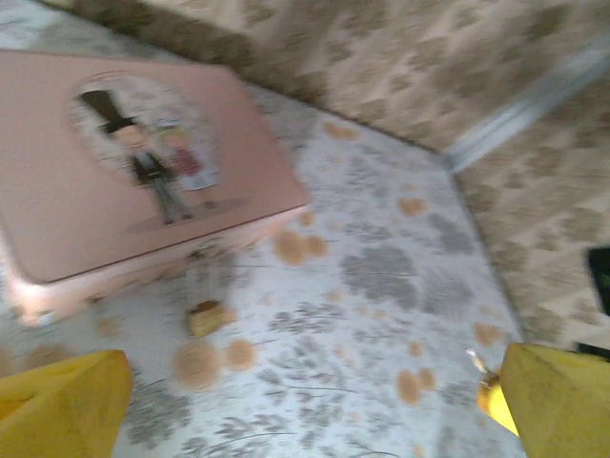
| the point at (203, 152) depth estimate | 31.9 cm |
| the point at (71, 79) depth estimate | 27.6 cm |
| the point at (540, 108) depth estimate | 72.8 cm |
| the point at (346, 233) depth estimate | 51.6 cm |
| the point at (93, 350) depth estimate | 27.6 cm |
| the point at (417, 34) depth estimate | 56.2 cm |
